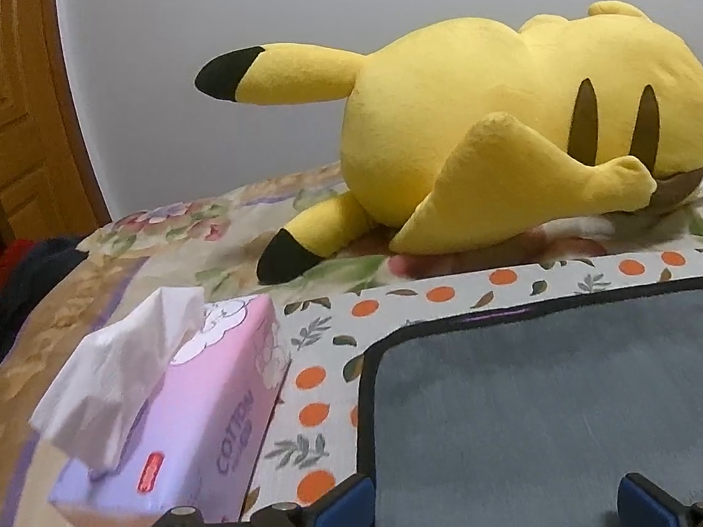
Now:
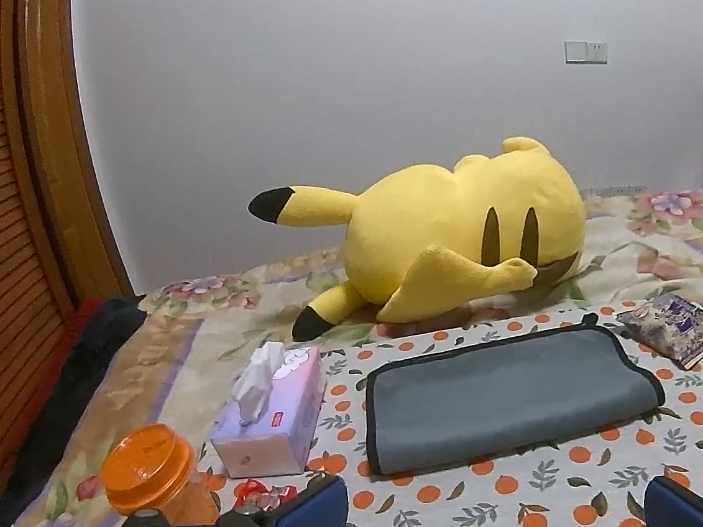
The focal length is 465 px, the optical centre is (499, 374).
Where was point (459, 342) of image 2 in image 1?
[538, 290]
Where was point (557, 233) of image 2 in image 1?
[686, 131]
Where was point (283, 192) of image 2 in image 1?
[248, 53]
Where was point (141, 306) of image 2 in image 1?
[83, 245]
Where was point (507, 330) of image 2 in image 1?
[620, 273]
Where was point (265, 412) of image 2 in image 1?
[132, 448]
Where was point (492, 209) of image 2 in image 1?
[587, 82]
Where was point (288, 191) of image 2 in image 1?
[256, 50]
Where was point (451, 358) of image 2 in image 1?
[527, 322]
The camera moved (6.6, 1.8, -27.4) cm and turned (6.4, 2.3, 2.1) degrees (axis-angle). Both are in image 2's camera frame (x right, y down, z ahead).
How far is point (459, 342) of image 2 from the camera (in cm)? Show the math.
Same point in image 1: (538, 290)
Lens distortion: small
With the camera's turn undone = (538, 290) rotated by (-6.4, -2.3, -2.1) degrees = (517, 342)
Shift in x = 517 - 459 = 58 px
Pixels from centre = 517 - 499 = 18 px
Depth = (focal length * move right - pixels from centre * move ahead) / shift = (465 * 6.6 - 18 * (-27.4)) / 58 = (3069 - (-493.2)) / 58 = 3562.2 / 58 = 61.4 cm
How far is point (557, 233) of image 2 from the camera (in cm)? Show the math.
Same point in image 1: (686, 131)
Lens distortion: too large to triangulate
Depth by eye ~ 67.9 cm
